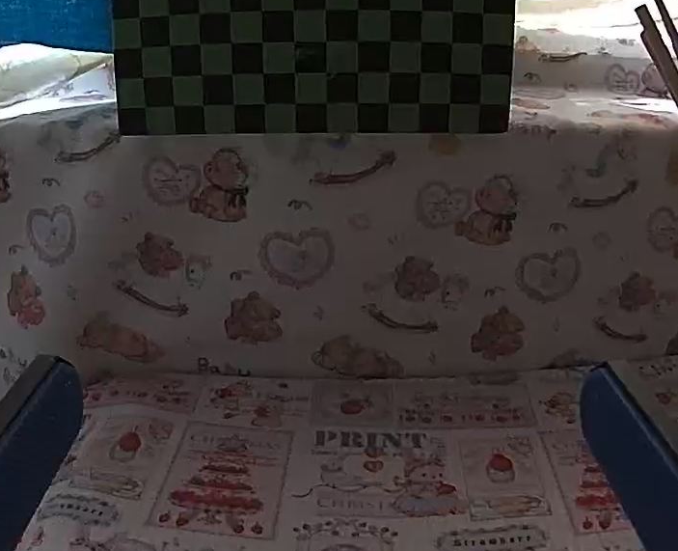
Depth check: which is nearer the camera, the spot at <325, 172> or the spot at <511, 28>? the spot at <511, 28>
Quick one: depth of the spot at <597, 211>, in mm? ~292 mm
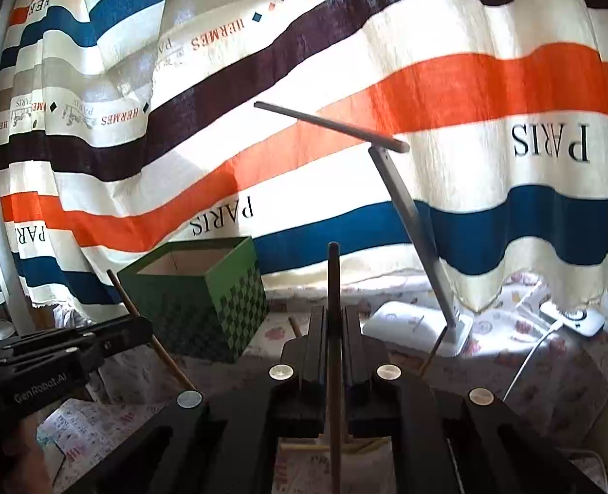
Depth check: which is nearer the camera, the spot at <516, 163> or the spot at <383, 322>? the spot at <516, 163>
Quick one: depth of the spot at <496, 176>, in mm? ~225 mm
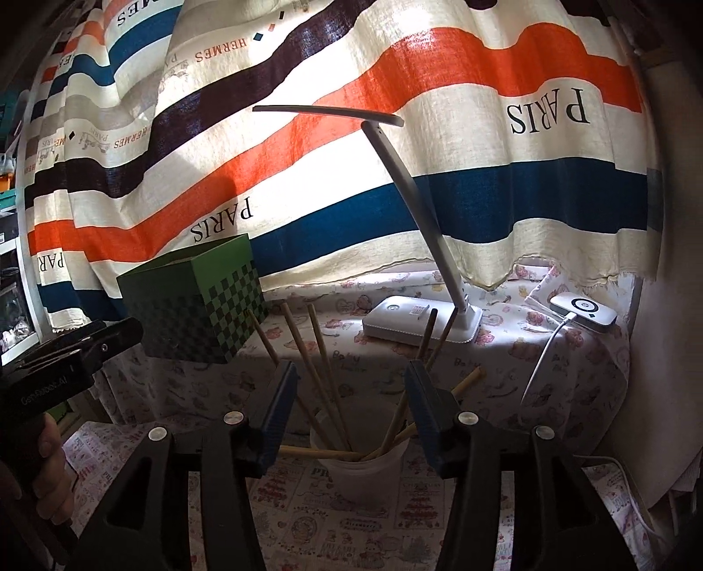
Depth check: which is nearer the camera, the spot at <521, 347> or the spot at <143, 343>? the spot at <521, 347>
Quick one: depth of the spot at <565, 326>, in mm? ~246 mm
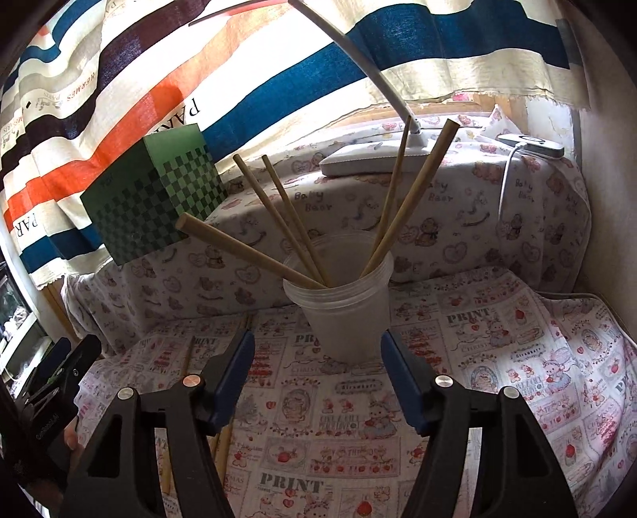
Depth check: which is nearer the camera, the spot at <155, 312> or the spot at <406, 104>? the spot at <406, 104>
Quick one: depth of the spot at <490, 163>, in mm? ~203 mm
